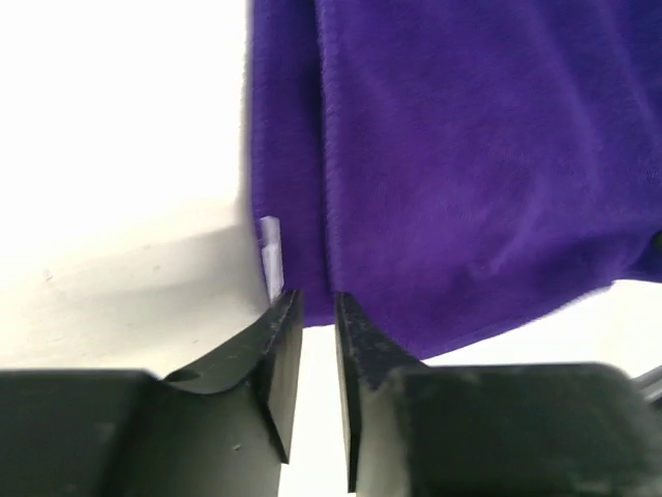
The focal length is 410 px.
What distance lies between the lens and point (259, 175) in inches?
5.82

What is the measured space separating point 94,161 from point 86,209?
1.6 centimetres

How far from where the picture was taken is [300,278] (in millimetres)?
168

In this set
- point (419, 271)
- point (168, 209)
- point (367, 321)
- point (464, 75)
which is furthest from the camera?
point (419, 271)

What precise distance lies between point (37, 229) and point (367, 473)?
0.122m

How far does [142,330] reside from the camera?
149mm

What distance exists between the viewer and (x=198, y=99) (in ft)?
0.438

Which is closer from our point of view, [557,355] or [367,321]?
[367,321]

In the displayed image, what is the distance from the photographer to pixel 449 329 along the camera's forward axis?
210 mm

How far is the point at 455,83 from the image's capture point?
165 mm

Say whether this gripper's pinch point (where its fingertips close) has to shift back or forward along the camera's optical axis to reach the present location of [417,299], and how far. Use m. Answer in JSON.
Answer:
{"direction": "forward", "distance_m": 0.047}

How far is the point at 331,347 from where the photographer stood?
0.193 meters

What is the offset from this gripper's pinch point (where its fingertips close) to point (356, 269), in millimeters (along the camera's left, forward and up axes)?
(-16, 25, 10)

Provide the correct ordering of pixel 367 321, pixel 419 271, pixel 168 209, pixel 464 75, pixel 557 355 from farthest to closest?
pixel 557 355 > pixel 419 271 > pixel 464 75 > pixel 168 209 > pixel 367 321

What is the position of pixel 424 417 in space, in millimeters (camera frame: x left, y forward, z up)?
(-7, 32, -13)

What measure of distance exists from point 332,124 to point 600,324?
0.273 m

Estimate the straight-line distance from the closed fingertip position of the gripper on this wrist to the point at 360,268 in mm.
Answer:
33

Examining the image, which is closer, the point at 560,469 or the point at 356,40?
the point at 560,469

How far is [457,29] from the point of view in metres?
0.161

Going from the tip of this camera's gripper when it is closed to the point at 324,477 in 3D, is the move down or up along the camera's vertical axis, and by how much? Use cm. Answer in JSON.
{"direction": "down", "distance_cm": 10.5}

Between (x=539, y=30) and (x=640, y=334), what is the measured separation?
0.951 feet

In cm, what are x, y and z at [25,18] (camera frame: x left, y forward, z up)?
(8.3, 10.8, 6.4)

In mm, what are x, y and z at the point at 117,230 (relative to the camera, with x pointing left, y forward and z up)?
(73, 135, 8)

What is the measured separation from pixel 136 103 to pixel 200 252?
54 mm

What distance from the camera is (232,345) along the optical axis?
0.307ft

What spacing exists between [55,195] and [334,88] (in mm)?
98
